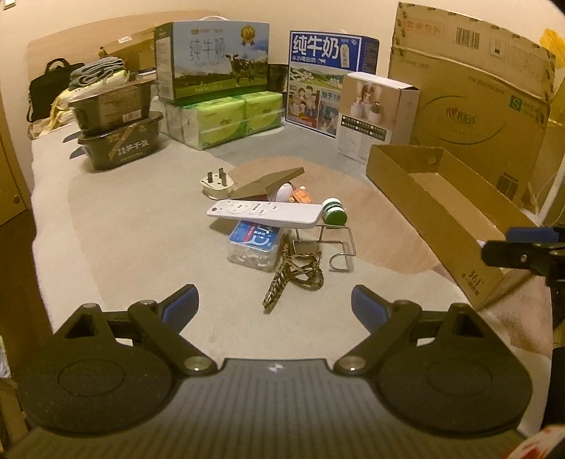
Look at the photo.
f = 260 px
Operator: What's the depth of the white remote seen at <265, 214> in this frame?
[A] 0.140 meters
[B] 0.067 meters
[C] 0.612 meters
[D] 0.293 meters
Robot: D
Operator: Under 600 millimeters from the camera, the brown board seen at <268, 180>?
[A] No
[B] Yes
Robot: B
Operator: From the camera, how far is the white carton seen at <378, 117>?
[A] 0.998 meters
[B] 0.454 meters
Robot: B
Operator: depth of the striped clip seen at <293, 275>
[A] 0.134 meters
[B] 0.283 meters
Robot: B
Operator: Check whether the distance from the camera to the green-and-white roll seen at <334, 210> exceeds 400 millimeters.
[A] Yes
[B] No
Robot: B
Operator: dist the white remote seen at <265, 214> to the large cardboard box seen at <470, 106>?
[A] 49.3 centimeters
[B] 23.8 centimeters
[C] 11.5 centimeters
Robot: A
